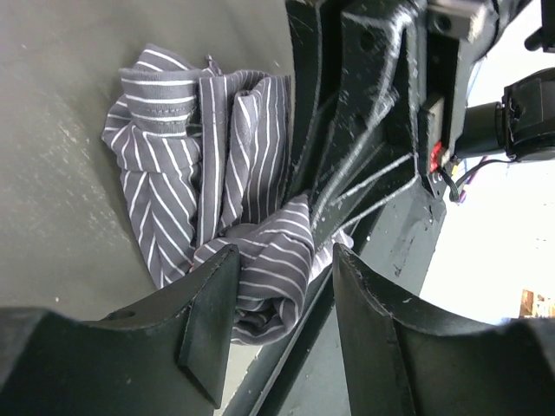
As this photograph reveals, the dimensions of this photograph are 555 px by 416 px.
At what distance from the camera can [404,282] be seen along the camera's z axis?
0.335m

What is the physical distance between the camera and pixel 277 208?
0.618 ft

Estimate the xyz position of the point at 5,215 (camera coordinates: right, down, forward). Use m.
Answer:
(-0.098, 0.002, 0.119)

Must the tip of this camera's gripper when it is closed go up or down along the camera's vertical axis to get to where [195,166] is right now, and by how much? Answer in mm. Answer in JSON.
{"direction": "up", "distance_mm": 38}

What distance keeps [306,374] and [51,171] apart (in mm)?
197

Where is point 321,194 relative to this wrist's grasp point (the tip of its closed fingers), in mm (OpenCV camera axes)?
(18, -26, 12)

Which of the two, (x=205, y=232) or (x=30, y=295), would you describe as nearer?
(x=30, y=295)

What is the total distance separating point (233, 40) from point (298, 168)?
91 millimetres

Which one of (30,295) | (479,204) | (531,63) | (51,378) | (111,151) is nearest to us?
(51,378)

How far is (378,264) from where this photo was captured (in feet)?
1.002

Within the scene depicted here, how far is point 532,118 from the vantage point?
0.339m

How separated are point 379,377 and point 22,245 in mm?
128

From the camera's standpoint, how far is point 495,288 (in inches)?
22.94

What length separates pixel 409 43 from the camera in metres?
0.119

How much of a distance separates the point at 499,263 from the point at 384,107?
23.67 inches

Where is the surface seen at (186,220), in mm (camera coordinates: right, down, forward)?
(-42, 5, 147)

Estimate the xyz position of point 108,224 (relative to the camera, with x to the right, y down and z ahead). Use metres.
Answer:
(-0.074, 0.007, 0.144)

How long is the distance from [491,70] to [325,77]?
2.142 feet

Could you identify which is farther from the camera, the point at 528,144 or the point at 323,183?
the point at 528,144

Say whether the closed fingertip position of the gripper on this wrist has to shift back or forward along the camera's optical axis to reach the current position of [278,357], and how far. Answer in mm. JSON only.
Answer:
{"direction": "forward", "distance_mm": 76}

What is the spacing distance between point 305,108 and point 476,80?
55.3cm

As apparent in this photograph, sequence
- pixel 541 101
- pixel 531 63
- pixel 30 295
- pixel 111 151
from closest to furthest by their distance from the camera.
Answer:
pixel 30 295
pixel 111 151
pixel 541 101
pixel 531 63

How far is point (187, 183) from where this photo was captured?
0.147 m

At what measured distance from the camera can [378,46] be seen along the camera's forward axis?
117 mm

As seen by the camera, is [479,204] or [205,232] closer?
[205,232]

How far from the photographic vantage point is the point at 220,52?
0.623 feet

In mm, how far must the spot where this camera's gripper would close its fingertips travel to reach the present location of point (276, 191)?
47
